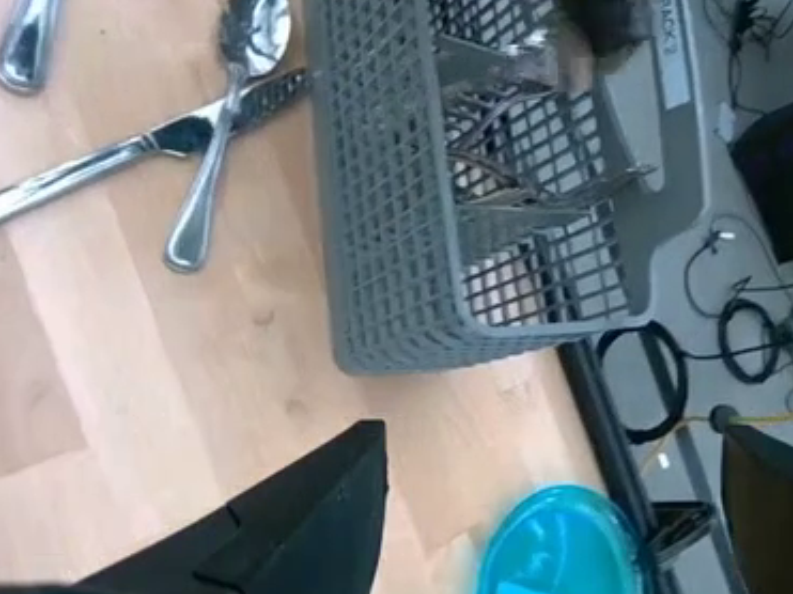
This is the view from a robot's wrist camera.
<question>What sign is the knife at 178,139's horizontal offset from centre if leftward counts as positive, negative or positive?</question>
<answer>positive</answer>
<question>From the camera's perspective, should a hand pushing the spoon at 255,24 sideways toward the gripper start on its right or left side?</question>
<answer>left</answer>
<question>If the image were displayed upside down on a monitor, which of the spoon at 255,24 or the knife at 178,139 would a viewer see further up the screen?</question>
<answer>the knife</answer>
